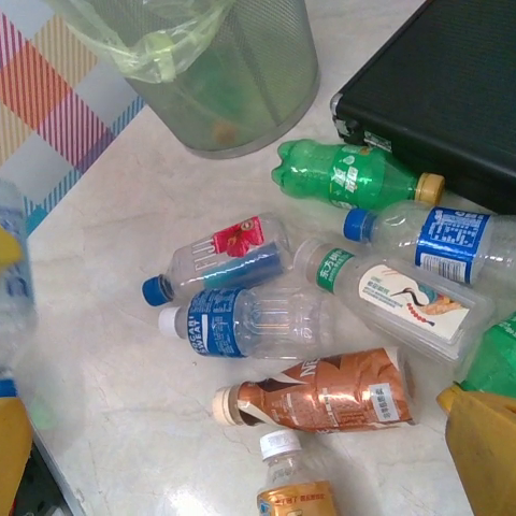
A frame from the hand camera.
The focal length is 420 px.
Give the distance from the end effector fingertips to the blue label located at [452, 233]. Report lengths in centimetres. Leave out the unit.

28.8

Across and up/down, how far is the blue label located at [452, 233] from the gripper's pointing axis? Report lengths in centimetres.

right 16.7; down 5.2

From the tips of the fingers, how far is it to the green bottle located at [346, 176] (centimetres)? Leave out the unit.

32.9

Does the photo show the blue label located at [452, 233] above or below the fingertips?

above

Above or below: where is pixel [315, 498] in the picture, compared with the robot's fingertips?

below

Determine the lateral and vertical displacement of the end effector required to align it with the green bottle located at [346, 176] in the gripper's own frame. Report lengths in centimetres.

right 10.3; down 3.0

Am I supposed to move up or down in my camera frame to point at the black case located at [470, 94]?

up

